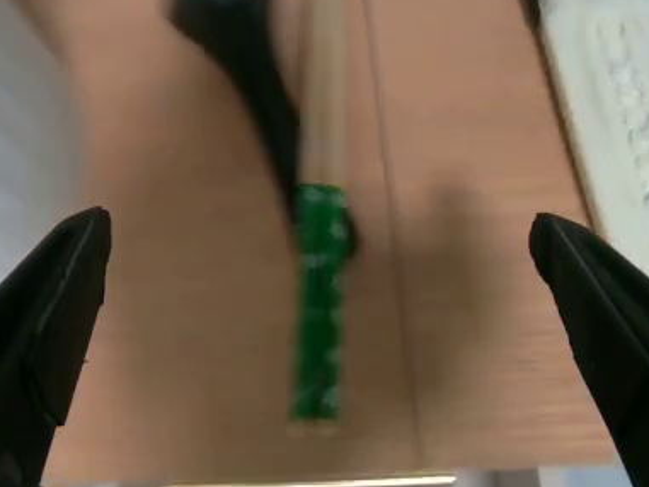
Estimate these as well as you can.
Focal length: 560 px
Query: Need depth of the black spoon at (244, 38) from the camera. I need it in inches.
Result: The black spoon at (244, 38) sits about 8.7 in away.
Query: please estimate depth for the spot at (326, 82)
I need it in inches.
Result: Somewhere near 8.8 in.
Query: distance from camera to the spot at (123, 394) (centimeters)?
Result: The depth is 19.2 cm.
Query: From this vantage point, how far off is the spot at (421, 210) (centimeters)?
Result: It's roughly 21.3 cm from the lens.
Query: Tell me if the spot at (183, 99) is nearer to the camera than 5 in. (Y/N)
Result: N
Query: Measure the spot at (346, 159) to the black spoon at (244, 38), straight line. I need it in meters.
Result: roughly 0.064 m
